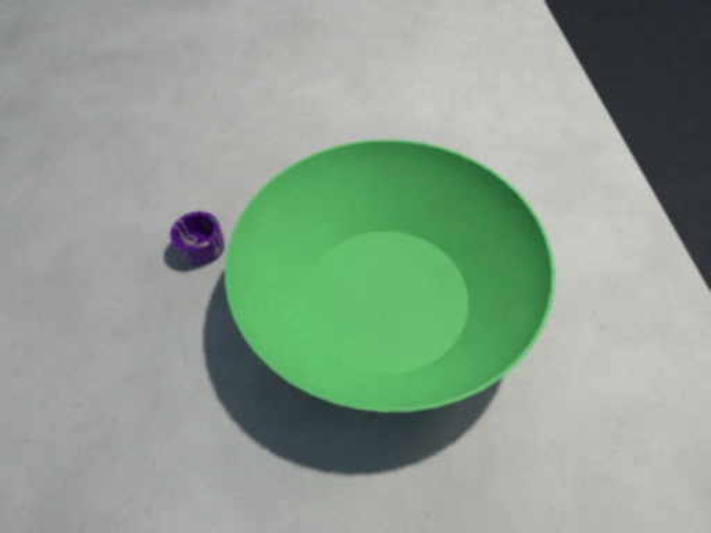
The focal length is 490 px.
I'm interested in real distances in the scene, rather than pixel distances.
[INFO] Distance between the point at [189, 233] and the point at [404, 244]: 14.5 centimeters
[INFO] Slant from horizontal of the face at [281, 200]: 60 degrees
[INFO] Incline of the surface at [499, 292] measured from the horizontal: 49 degrees
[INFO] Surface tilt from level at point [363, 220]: 47 degrees
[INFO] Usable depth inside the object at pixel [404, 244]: 4.8 centimeters
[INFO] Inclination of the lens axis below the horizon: 56 degrees
